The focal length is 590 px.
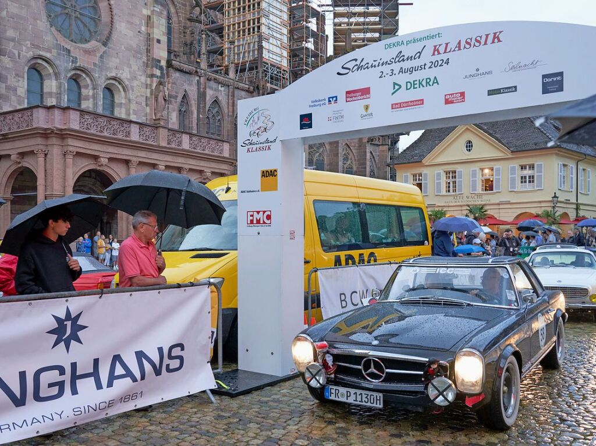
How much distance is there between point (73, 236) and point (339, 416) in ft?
11.3

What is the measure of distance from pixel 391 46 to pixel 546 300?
3498mm

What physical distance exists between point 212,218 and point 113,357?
7.87 feet

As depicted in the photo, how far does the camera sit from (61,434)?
17.0 feet

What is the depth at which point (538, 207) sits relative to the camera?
1705 inches

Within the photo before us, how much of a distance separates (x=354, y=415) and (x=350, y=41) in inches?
1985

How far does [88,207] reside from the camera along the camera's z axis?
21.2ft

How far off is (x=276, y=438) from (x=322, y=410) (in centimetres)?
87

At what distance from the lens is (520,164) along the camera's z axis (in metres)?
44.6

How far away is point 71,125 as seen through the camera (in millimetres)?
24047

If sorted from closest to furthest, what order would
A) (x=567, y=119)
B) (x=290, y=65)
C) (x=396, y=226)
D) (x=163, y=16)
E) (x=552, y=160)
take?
(x=567, y=119)
(x=396, y=226)
(x=163, y=16)
(x=552, y=160)
(x=290, y=65)

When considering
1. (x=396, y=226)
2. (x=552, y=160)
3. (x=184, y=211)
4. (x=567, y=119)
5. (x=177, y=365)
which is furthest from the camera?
(x=552, y=160)

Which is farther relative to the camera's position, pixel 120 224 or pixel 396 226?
pixel 120 224

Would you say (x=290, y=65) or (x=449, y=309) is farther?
(x=290, y=65)

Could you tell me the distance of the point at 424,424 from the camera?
5434 millimetres

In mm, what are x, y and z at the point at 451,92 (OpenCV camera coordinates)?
(1612, -1373, 6188)

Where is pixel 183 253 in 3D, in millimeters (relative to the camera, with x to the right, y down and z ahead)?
(-1670, 444, 8555)

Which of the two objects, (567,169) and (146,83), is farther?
(567,169)

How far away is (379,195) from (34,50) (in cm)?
2194

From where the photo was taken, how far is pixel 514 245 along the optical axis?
25812 millimetres

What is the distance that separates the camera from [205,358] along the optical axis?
20.6 feet

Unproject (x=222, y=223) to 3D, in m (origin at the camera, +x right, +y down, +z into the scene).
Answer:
(-1.16, 0.00, 9.01)

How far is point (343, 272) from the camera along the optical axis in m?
9.43
